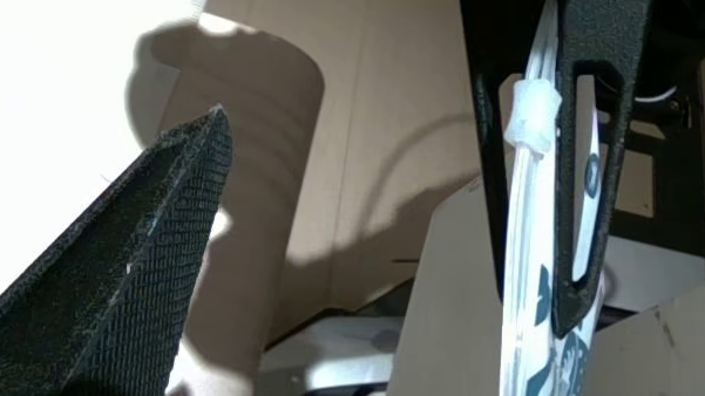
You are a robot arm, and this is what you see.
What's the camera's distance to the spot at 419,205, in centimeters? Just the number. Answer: 128
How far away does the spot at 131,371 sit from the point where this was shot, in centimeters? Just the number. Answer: 9
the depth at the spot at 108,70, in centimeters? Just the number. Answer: 37
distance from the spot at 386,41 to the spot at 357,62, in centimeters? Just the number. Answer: 8
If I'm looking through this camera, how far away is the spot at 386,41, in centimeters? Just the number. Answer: 139
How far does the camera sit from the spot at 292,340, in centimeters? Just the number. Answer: 85
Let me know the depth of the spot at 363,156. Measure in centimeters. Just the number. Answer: 129
